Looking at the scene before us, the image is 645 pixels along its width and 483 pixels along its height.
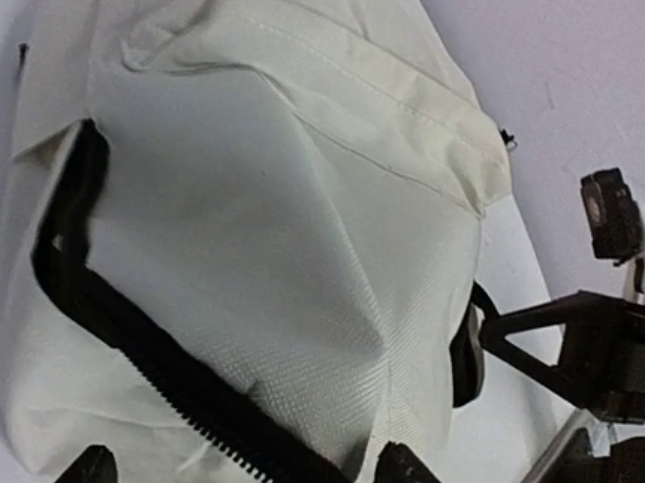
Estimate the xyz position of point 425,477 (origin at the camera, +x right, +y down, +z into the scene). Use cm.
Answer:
(1.9, 4.2, 8.4)

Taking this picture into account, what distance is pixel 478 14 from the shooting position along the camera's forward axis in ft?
2.410

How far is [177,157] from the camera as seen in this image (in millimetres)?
183

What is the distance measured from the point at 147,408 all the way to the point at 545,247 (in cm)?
64.7

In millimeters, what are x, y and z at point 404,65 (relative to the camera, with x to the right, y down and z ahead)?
(44, -90, 251)

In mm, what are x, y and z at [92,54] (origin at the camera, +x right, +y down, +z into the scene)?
(-108, -89, 213)

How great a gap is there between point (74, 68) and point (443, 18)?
695 millimetres

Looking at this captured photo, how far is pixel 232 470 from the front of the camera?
0.303 metres

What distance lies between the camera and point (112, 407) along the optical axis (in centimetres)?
27.2

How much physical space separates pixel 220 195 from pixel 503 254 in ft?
1.829

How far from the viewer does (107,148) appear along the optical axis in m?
0.196

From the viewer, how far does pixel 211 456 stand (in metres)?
0.300

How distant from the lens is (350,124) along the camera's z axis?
0.239 metres

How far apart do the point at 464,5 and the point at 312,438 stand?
78.9cm

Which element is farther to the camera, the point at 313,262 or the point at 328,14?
the point at 328,14

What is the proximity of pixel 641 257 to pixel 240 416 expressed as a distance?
257 millimetres

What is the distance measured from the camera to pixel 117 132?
194 millimetres

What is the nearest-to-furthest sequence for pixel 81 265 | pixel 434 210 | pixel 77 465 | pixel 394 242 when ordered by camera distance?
1. pixel 77 465
2. pixel 81 265
3. pixel 394 242
4. pixel 434 210

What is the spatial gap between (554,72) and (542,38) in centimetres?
5.4

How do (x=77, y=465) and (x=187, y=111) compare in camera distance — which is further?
(x=187, y=111)

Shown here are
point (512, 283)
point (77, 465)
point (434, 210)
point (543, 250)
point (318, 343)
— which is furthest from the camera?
point (543, 250)

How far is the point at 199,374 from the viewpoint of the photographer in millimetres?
141

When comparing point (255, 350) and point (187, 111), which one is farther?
point (187, 111)
